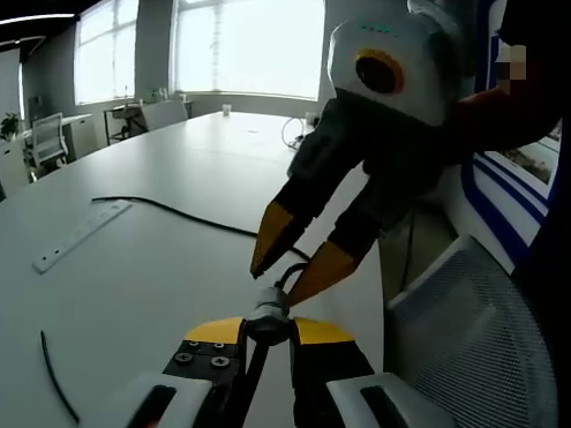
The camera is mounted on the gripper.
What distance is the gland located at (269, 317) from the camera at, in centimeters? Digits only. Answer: 10.1
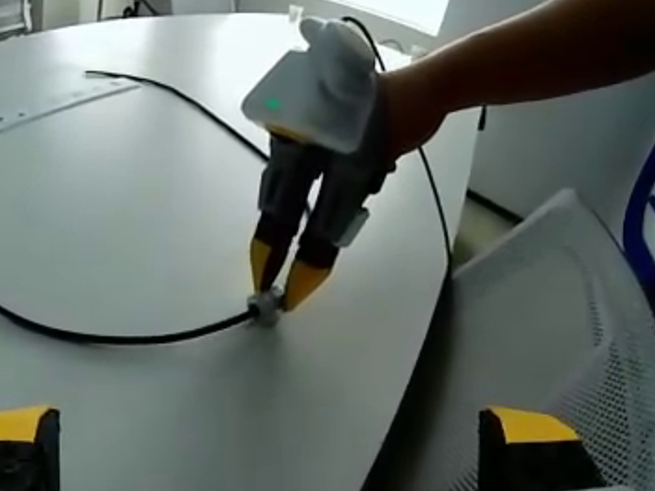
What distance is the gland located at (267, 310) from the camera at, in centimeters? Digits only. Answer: 29.0
